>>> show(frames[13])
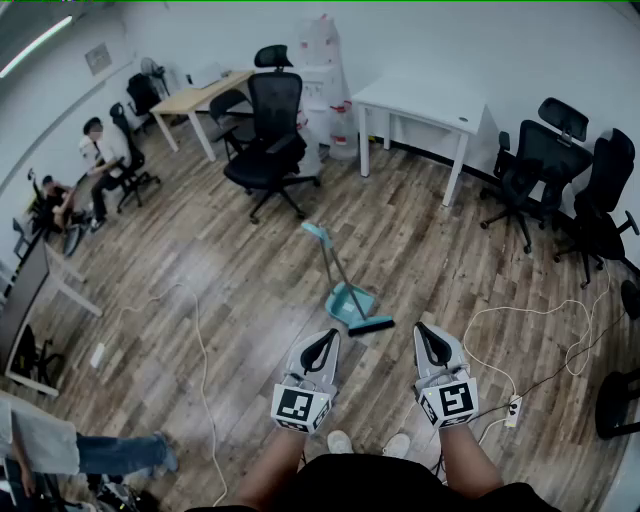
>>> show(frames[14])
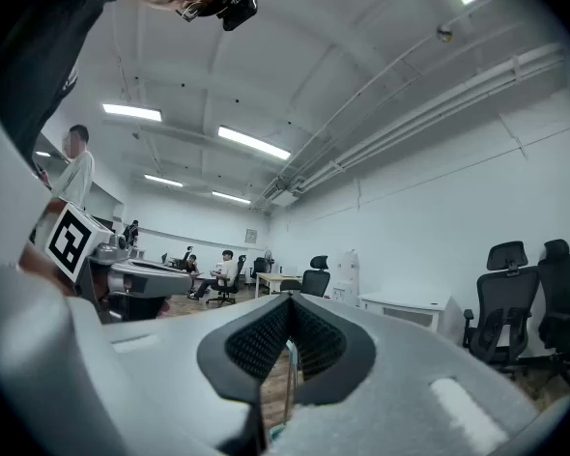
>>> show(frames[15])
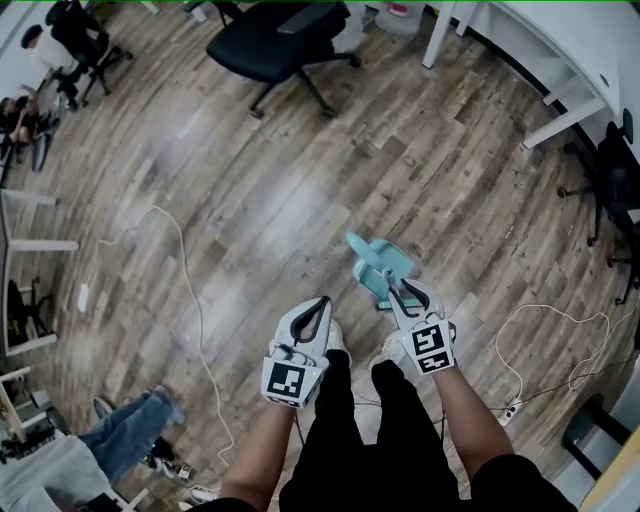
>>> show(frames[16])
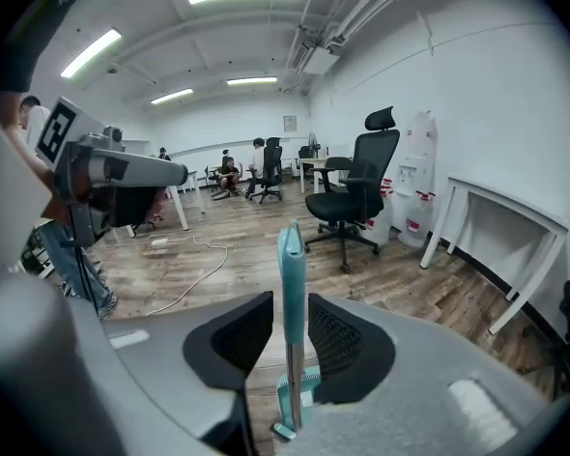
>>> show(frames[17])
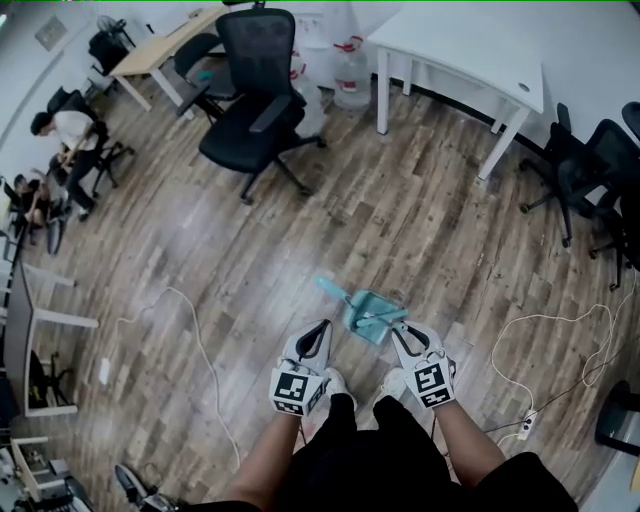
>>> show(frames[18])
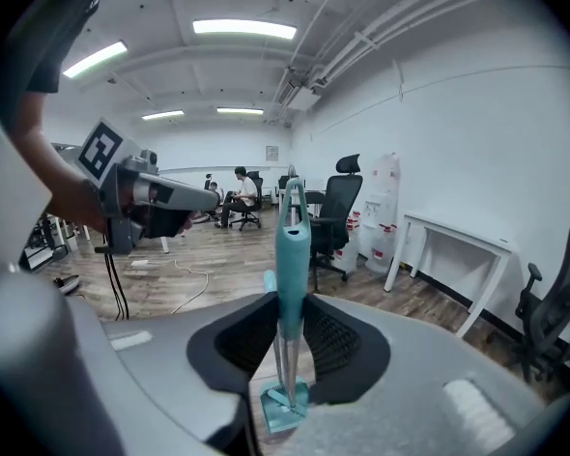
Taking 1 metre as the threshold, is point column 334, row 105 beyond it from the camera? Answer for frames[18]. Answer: Yes
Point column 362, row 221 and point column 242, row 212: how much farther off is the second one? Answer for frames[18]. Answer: 1.05 metres
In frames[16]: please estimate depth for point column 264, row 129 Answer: 4.19 metres
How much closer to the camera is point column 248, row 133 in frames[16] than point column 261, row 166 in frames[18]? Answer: 0.70 metres
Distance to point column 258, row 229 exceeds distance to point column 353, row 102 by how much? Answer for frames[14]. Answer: 4.08 metres
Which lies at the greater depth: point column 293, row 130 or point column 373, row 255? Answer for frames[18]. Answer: Point column 293, row 130
